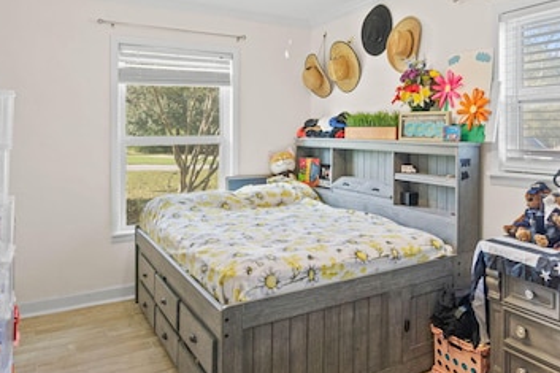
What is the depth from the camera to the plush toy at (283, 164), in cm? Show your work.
Opposite edges: (285, 149), (285, 179)
Real size parallel to the image plane ~ 28.9 cm
Size in the image = 179 - 149 = 30 px
Focal length ~ 460 px
Depth = focal length * real size / size in the image = 460 * 28.9 / 30 = 443.1 cm
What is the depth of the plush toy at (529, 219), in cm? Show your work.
Opposite edges: (539, 182), (539, 245)
Real size parallel to the image plane ~ 32.8 cm
Size in the image = 245 - 182 = 63 px
Depth = focal length * real size / size in the image = 460 * 32.8 / 63 = 239.5 cm
